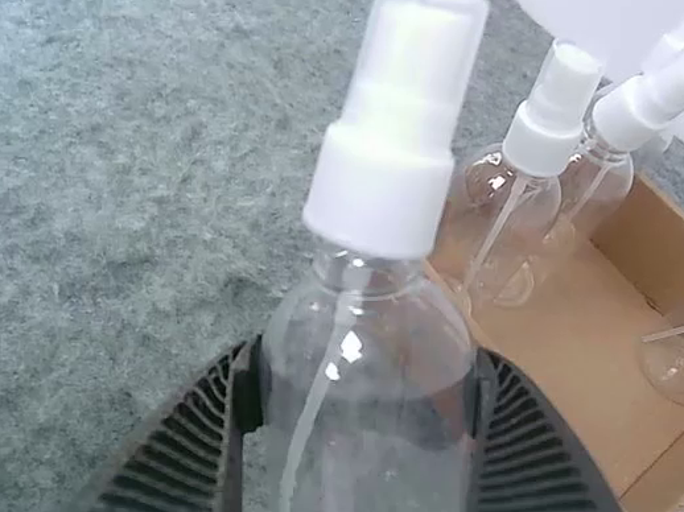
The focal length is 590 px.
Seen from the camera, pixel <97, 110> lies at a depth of 0.321 meters.
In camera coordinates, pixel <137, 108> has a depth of 0.328 meters.
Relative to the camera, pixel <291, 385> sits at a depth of 0.115 meters.
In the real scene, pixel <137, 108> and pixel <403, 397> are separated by 0.271 meters, point to point.
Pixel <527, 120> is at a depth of 0.193 meters.
